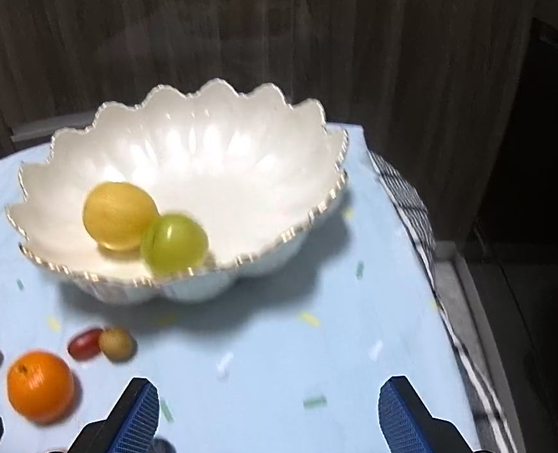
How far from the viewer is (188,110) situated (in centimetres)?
40.7

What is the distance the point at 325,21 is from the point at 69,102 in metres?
0.477

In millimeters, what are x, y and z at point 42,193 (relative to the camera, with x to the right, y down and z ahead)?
(-209, -35, 306)

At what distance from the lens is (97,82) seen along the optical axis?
626mm

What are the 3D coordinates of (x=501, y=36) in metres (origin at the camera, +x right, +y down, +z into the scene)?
(0.384, -0.346, 0.553)

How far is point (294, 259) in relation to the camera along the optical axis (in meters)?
0.299

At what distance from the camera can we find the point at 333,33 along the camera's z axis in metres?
0.583

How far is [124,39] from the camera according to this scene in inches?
22.79

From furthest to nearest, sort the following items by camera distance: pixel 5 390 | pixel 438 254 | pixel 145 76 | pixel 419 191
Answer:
1. pixel 438 254
2. pixel 419 191
3. pixel 145 76
4. pixel 5 390

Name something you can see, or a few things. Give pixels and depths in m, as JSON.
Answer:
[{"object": "white scalloped bowl", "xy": [294, 235], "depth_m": 0.226}, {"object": "checked towel", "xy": [416, 216], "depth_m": 0.343}, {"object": "yellow lemon", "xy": [120, 216], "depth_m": 0.267}, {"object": "green fruit", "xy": [174, 243], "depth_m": 0.243}]

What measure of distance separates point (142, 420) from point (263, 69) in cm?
62.5

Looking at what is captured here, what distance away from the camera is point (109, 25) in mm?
558

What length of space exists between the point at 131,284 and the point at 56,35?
23.37 inches

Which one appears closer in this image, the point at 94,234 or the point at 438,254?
the point at 94,234

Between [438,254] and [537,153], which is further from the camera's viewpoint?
[438,254]

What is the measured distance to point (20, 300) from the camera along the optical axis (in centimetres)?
27.2

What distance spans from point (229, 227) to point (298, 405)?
16.3 centimetres

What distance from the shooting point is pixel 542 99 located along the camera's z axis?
0.505m
